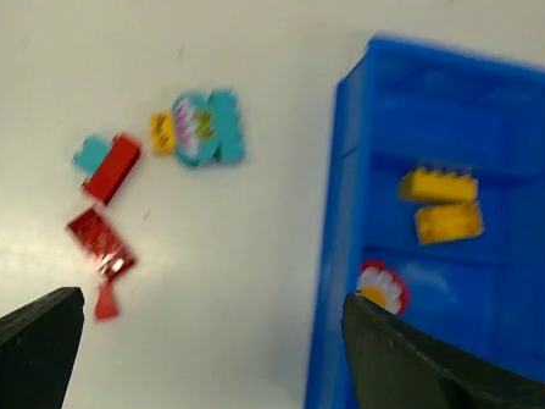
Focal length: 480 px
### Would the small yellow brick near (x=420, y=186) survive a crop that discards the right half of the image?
no

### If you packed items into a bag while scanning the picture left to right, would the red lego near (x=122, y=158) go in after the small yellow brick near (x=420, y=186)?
no

